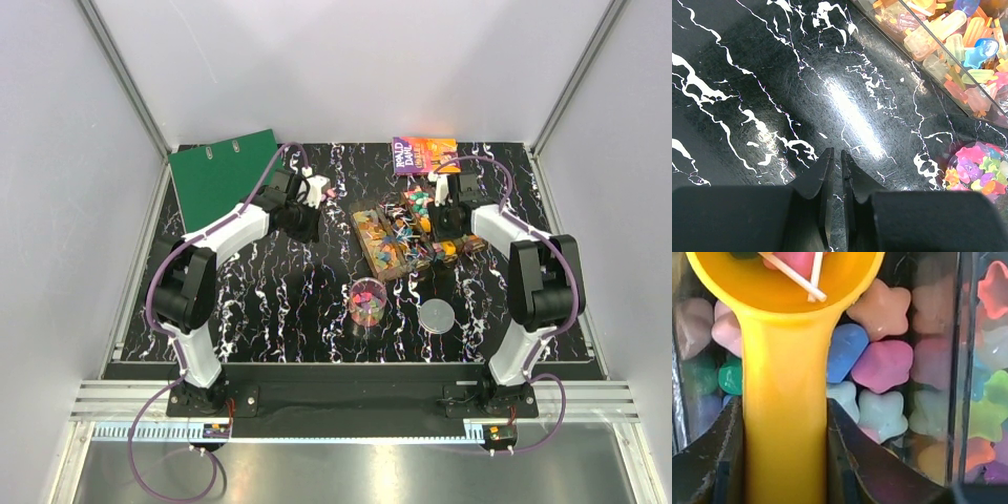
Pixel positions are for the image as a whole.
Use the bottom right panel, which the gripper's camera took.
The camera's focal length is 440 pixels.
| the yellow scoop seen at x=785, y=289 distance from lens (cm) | 12.7 |
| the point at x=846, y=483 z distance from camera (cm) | 8.2 |
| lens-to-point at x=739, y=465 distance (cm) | 9.8 |
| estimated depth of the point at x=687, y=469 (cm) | 8.6 |
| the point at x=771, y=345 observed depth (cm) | 11.4 |
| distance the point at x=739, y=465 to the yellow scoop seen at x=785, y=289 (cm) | 5.4 |
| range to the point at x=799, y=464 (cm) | 11.4 |
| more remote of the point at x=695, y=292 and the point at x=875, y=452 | point at x=695, y=292 |
